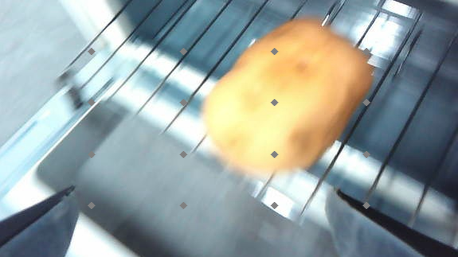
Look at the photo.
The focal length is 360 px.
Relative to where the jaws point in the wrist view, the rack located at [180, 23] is 0.044 metres up.
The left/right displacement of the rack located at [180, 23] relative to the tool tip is 0.024 metres left.
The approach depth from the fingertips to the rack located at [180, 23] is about 0.199 metres.
